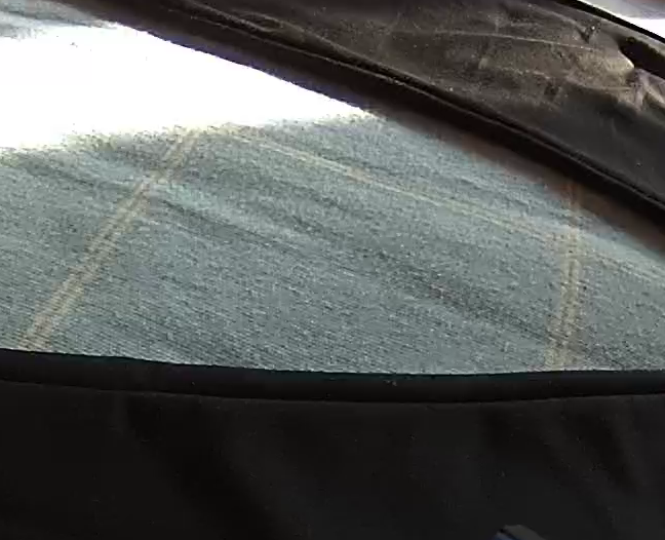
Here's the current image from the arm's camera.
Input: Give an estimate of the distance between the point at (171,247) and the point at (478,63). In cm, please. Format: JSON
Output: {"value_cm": 22.0}
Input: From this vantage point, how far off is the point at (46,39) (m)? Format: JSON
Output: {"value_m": 0.340}
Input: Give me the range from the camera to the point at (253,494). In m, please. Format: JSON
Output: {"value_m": 0.193}
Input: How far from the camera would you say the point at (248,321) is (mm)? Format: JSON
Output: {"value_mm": 241}
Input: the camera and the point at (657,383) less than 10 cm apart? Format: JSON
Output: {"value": false}
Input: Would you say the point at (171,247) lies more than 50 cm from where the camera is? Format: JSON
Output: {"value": false}
